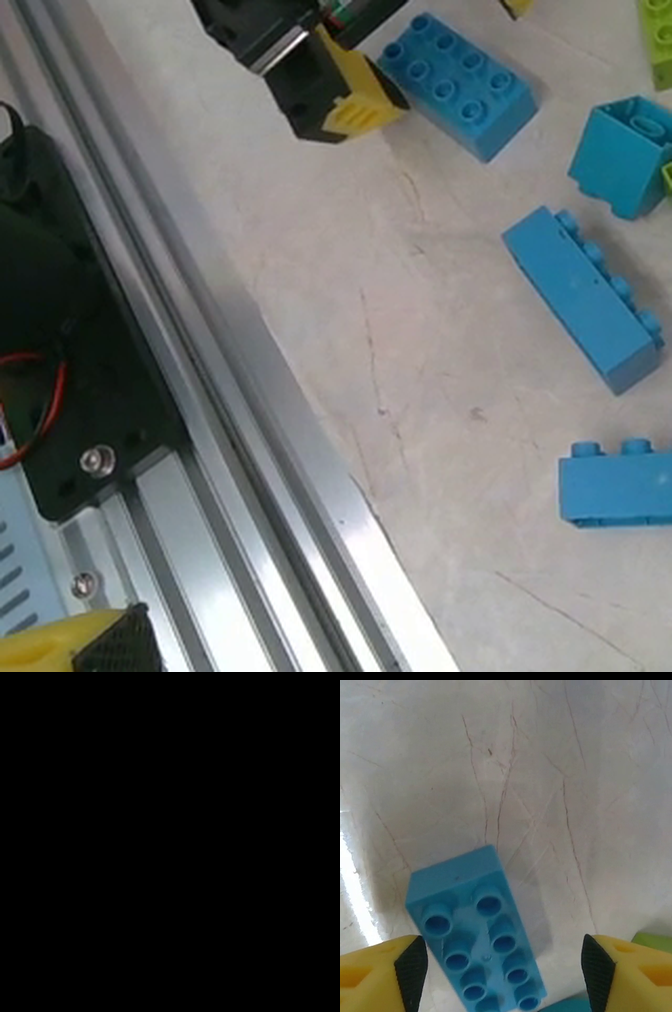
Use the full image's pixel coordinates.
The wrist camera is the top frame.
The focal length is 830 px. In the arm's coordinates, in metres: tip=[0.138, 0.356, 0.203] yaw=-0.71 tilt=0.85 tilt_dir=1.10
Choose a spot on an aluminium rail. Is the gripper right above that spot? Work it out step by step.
Aluminium rail: at (280, 525)
Spot straight below the gripper: (624, 648)
Error right in the picture ~ -0.129 m
Error up in the picture ~ 0.046 m
Picture right, in the arm's axes = (cos(yaw), sin(yaw)) = (cos(-0.71), sin(-0.71)) = (0.758, -0.652)
Picture up, in the arm's axes = (-sin(yaw), cos(yaw)) = (0.652, 0.758)
Move = error right * picture right + error up * picture up = -0.129 * (0.758, -0.652) + 0.046 * (0.652, 0.758) = (-0.068, 0.119) m
Goal = tip + move = (0.138, 0.356) + (-0.068, 0.119) = (0.070, 0.475) m
Distance to move = sqrt((-0.068)**2 + 0.119**2) = 0.137 m
Lined up (within 0.02 m)? 0.137 >= 0.02, so no
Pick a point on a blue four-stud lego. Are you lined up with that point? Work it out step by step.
Blue four-stud lego: at (666, 481)
Spot straight below the gripper: (624, 648)
Error right in the picture ~ 0.019 m
Error up in the picture ~ 0.047 m
Picture right, in the arm's axes = (cos(yaw), sin(yaw)) = (cos(-0.71), sin(-0.71)) = (0.758, -0.652)
Picture up, in the arm's axes = (-sin(yaw), cos(yaw)) = (0.652, 0.758)
Move = error right * picture right + error up * picture up = 0.019 * (0.758, -0.652) + 0.047 * (0.652, 0.758) = (0.045, 0.023) m
Goal = tip + move = (0.138, 0.356) + (0.045, 0.023) = (0.183, 0.379) m
Distance to move = sqrt(0.045**2 + 0.023**2) = 0.051 m
Lined up (within 0.02 m)? 0.051 >= 0.02, so no
